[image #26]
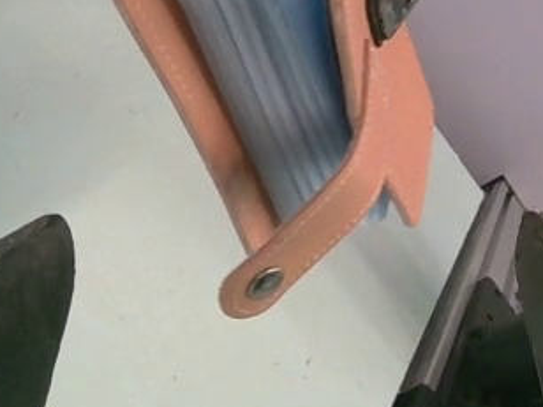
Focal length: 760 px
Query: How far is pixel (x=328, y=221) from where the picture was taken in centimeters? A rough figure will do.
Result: 18 cm
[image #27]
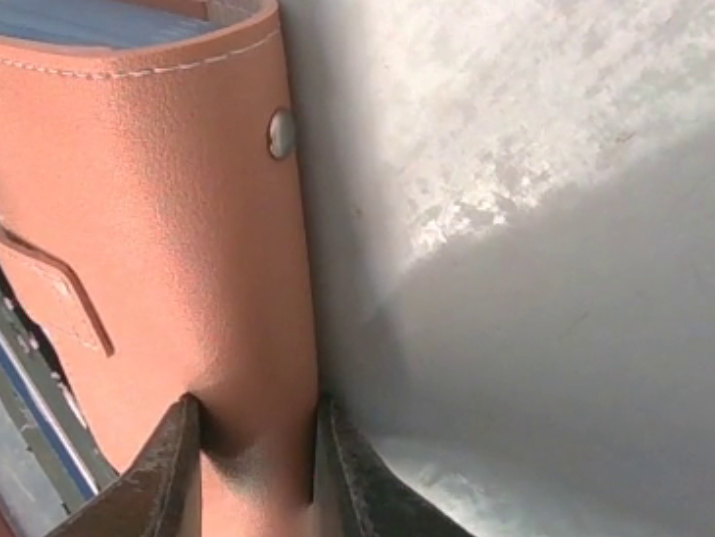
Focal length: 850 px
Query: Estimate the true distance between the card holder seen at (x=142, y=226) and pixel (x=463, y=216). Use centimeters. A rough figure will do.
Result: 4 cm
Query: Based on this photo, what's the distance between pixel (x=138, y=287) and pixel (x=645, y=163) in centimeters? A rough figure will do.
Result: 8 cm
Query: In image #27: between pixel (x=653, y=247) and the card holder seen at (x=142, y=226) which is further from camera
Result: the card holder seen at (x=142, y=226)
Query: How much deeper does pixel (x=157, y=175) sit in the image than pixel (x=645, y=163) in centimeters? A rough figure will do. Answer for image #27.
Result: 3 cm
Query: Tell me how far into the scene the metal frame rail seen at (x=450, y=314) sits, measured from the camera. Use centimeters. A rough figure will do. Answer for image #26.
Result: 53 cm
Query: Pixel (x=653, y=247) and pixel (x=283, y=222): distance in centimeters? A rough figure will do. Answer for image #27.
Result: 5 cm
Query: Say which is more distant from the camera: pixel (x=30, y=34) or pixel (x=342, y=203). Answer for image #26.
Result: pixel (x=30, y=34)
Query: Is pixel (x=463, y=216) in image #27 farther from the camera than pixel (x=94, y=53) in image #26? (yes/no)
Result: no
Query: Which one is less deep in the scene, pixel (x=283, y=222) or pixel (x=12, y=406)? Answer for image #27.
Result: pixel (x=283, y=222)
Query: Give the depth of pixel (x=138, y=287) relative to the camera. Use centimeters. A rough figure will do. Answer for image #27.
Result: 13 cm
